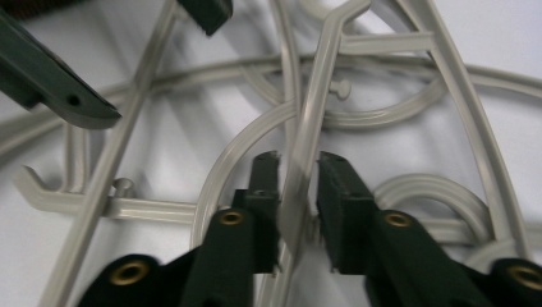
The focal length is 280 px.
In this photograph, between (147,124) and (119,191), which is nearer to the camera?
(119,191)

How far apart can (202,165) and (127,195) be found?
41 mm

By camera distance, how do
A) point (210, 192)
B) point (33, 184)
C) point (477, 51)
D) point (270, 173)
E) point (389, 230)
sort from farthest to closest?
point (477, 51) → point (33, 184) → point (210, 192) → point (270, 173) → point (389, 230)

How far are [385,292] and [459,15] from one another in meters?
0.209

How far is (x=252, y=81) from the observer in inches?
6.83

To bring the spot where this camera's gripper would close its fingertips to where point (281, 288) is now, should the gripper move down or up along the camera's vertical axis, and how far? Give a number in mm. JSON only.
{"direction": "down", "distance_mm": 42}

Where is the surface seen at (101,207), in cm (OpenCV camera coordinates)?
(-7.8, 2.5, 12.7)

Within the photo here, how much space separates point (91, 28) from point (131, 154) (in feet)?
0.402

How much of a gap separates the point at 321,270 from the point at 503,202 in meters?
0.078

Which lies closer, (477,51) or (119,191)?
(119,191)

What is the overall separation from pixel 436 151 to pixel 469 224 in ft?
0.203

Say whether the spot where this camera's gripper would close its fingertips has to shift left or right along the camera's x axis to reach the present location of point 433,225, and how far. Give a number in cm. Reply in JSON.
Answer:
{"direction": "right", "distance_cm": 5.1}

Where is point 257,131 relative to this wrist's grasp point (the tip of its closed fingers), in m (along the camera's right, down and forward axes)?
(-0.015, -0.016, 0.010)

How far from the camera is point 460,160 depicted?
0.486 ft

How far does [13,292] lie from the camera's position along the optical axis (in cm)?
13.9

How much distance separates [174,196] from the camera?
0.152m

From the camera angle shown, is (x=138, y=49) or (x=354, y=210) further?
(x=138, y=49)

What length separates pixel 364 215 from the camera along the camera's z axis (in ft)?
0.235

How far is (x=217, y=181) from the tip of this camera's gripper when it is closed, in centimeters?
3.4

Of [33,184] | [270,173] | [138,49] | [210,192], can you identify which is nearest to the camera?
[270,173]

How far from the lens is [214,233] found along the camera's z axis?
64 millimetres

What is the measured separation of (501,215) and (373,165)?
6.0 cm

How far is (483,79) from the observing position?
0.159m

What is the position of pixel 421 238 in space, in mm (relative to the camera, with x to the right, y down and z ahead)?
(33, 19, 61)

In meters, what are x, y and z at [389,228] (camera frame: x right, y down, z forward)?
(0.028, 0.017, 0.064)

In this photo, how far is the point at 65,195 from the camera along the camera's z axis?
0.433 feet

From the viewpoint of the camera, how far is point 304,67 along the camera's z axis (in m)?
0.174
